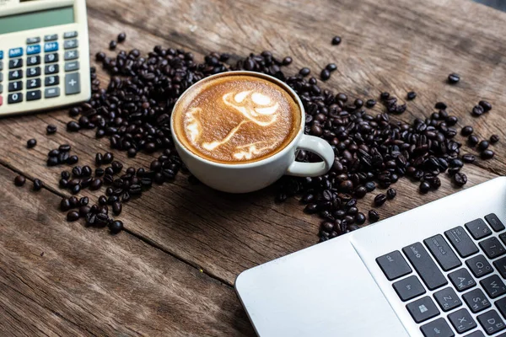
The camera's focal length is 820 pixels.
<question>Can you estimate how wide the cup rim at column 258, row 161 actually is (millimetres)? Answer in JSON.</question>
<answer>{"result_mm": 96}</answer>
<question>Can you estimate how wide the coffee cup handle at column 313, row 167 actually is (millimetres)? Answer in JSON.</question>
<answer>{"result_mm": 29}</answer>
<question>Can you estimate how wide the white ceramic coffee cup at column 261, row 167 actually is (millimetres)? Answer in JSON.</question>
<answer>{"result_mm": 109}</answer>
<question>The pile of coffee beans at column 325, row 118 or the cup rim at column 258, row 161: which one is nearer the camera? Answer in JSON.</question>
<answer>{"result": "cup rim"}</answer>
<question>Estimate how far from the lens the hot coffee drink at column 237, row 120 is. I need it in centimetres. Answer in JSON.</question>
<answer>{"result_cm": 60.9}</answer>
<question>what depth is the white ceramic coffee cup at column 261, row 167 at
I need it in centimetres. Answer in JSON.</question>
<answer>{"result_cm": 58.4}</answer>
